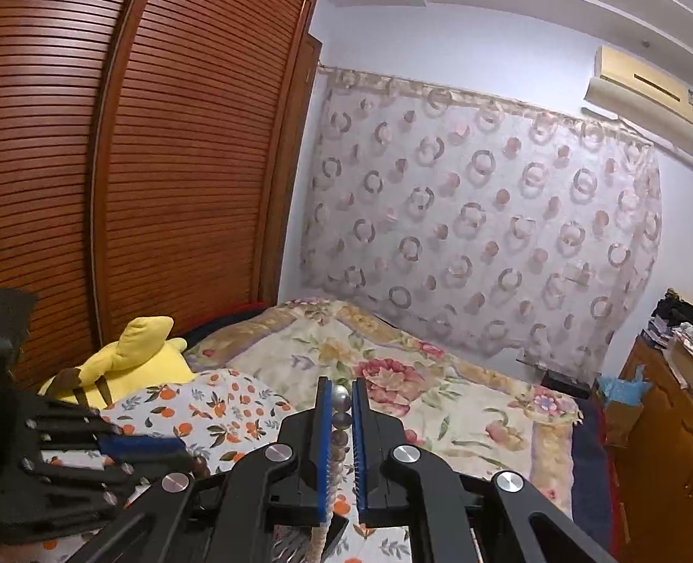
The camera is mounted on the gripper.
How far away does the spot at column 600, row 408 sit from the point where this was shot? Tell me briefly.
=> The spot at column 600, row 408 sits 1.081 m from the camera.
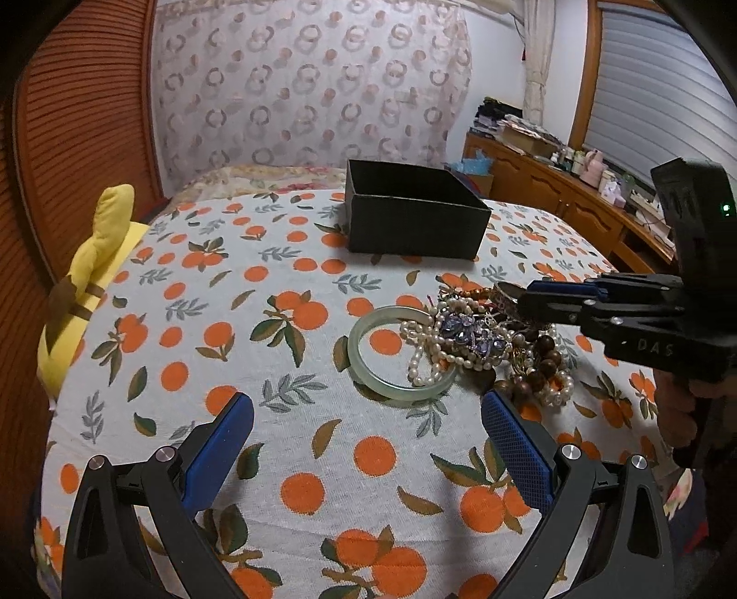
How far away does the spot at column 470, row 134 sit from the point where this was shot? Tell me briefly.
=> The spot at column 470, row 134 sits 1.887 m from the camera.
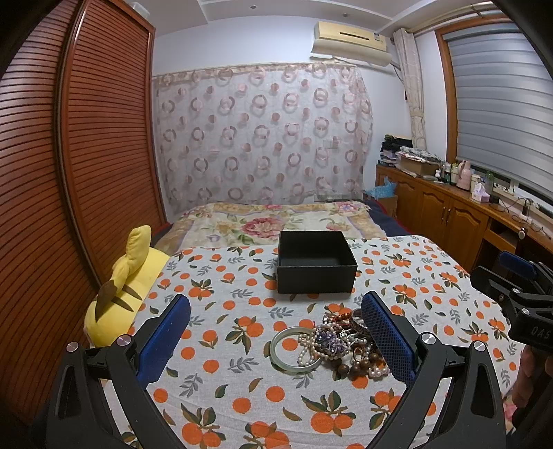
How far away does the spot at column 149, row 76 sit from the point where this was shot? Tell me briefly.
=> The spot at column 149, row 76 sits 0.853 m from the camera.
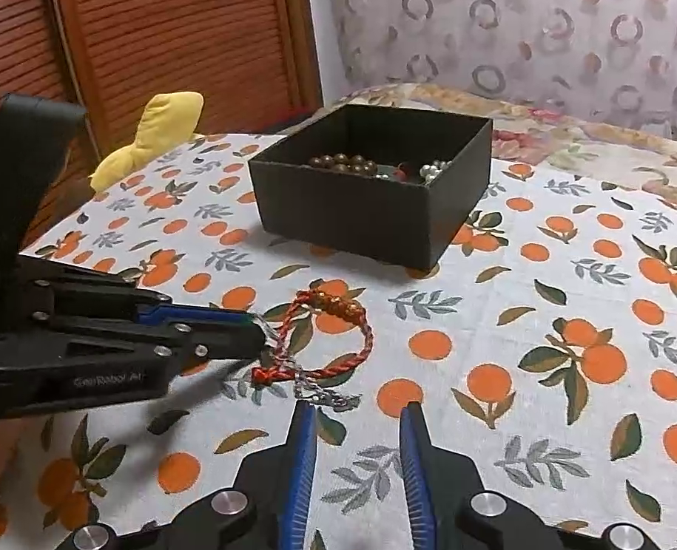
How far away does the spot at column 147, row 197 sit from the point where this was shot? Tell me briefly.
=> The spot at column 147, row 197 sits 0.419 m from the camera.
